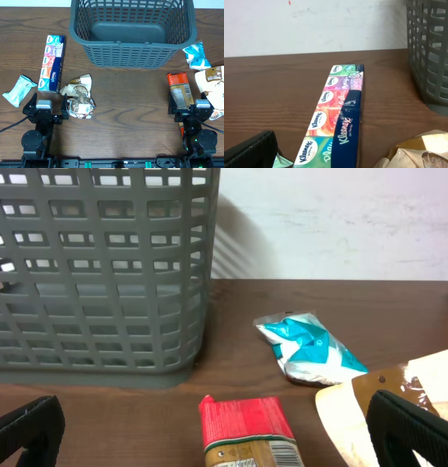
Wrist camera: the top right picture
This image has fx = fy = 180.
What's the distance from the claw tips to the Kleenex tissue pack at pixel column 335, row 122, in centimetres? A rough figure will do. 17
Determine whether the gripper is lined up with the beige snack bag at pixel column 422, row 155 to a tolerance of 5 centimeters. Write 1 for yes and 0 for no. 0
Need depth of the beige snack bag at pixel column 422, row 155 from the camera. Measure in centimetres. A rough figure will do. 20
